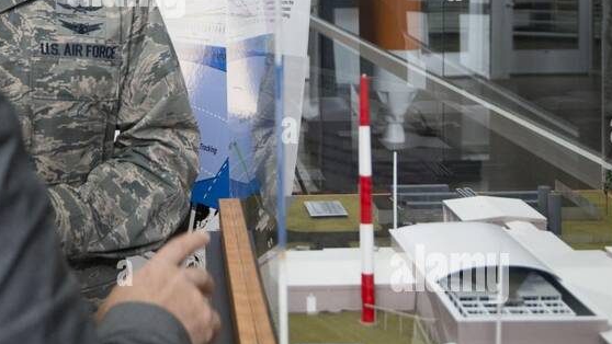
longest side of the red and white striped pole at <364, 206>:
0.32 metres
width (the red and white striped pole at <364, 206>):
0.02 metres
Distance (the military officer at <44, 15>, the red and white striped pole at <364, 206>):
0.55 metres
